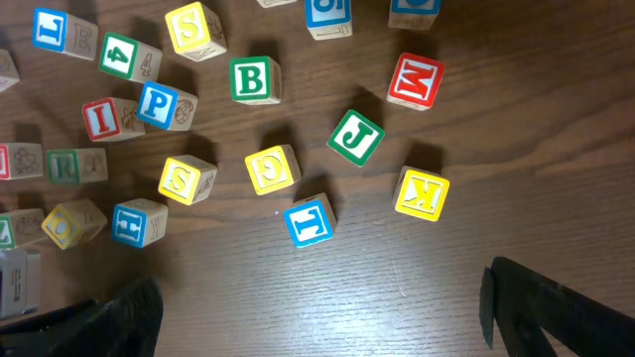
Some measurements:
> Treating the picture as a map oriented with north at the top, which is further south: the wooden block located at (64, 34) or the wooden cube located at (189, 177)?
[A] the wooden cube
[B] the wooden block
[A] the wooden cube
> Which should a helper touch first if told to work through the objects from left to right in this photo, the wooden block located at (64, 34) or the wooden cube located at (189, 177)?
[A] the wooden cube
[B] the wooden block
[B] the wooden block
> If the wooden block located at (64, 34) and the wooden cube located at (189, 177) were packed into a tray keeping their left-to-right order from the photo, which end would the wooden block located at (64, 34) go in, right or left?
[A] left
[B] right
[A] left
